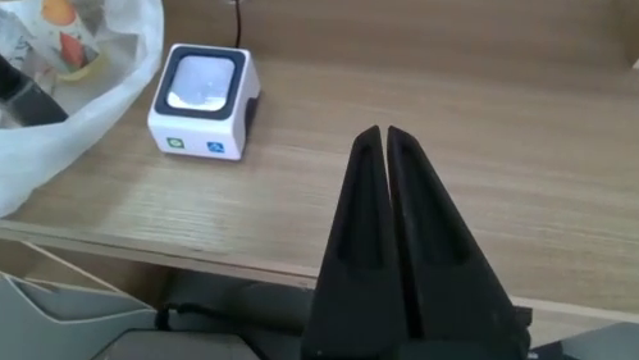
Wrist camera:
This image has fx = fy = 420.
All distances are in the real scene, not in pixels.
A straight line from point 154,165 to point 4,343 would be 877 mm long.
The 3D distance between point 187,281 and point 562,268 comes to 892 mm.
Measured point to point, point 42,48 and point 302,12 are 326 mm apart.
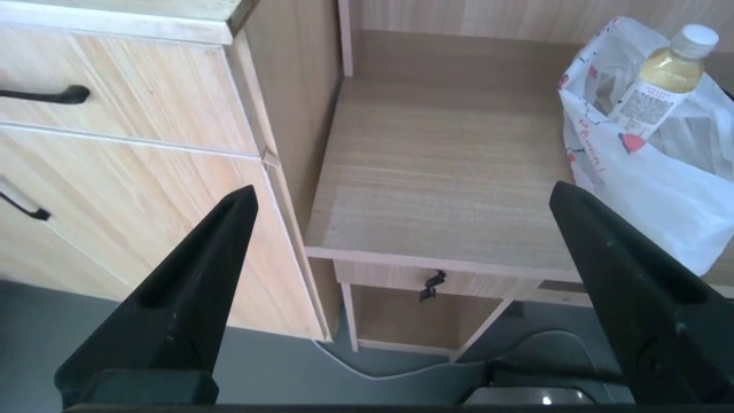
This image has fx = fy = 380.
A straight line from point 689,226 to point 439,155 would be 279 mm long.
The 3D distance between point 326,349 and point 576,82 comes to 852 mm.
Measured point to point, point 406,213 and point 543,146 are 230 mm apart.
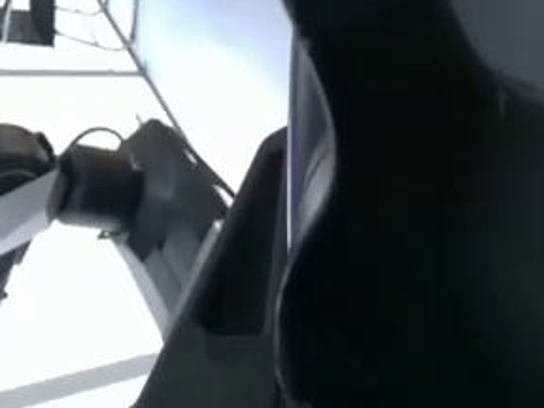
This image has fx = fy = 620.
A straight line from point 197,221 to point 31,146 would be 166 mm long.
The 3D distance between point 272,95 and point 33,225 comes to 1540 mm.
